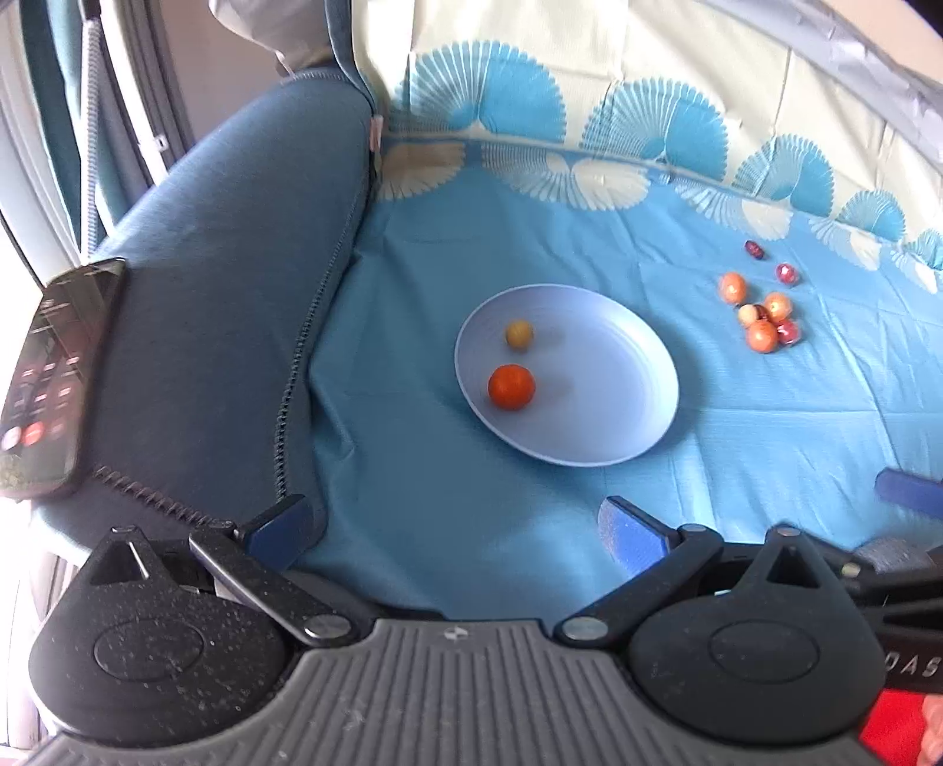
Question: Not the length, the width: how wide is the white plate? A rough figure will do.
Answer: 8in

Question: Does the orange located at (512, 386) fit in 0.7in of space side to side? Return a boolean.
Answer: False

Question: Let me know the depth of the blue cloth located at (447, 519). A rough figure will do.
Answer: 12in

